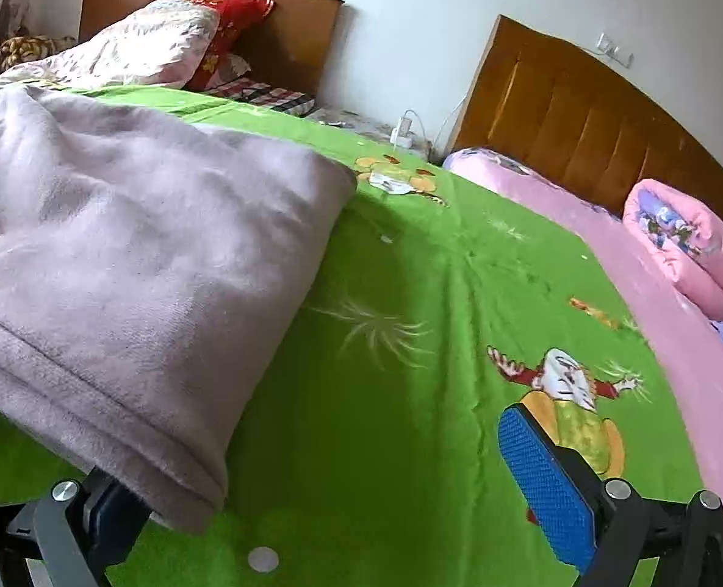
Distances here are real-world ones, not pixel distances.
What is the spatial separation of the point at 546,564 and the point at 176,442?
0.542ft

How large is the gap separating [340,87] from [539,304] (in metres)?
1.468

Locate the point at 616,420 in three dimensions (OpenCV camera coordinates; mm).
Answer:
(187, 89, 220)

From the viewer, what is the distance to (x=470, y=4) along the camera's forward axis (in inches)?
45.58

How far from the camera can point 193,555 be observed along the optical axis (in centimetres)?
9.6

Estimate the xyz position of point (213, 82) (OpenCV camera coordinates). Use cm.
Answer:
(-53.5, -78.9, 117.6)

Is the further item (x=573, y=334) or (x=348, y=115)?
(x=348, y=115)

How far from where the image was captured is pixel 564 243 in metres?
0.472

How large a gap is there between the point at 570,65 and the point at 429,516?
1640 millimetres

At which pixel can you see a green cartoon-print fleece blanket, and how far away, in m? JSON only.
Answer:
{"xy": [371, 329], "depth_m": 0.213}

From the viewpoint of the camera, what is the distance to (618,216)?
1.358m

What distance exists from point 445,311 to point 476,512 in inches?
5.36

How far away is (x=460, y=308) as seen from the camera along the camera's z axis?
259 millimetres

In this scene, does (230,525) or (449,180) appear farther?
(449,180)

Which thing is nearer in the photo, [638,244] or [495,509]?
[495,509]

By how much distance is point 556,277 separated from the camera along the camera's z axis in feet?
1.208

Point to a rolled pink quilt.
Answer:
(695, 250)

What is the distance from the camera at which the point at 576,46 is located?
1.155 m

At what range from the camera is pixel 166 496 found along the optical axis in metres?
0.074
